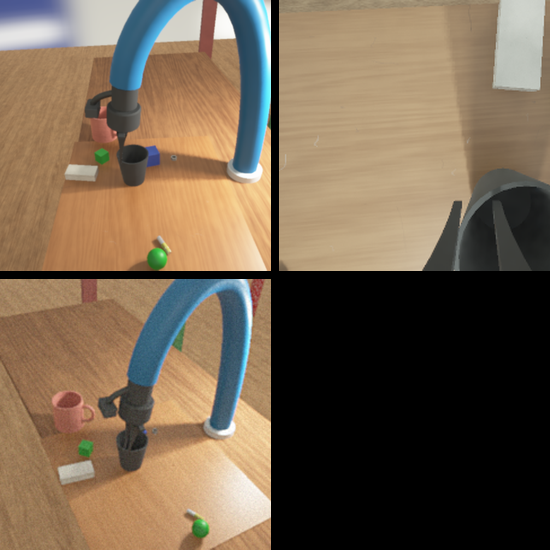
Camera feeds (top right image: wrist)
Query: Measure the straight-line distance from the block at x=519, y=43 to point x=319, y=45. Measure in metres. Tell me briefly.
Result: A string stretched from the block at x=519, y=43 to point x=319, y=45 would measure 0.188 m.
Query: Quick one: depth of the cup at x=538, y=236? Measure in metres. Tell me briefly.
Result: From where the picture was taken, the cup at x=538, y=236 is about 0.184 m away.
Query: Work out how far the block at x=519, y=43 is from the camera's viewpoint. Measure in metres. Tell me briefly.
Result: The block at x=519, y=43 lies at roughly 0.183 m from the camera.
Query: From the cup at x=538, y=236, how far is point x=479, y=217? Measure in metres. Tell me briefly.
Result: distance from the cup at x=538, y=236 to point x=479, y=217 is roughly 0.054 m
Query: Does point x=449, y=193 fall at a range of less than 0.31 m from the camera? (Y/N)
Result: Y.
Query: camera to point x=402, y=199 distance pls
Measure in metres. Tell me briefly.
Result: In camera coordinates, point x=402, y=199 has a depth of 0.240 m.
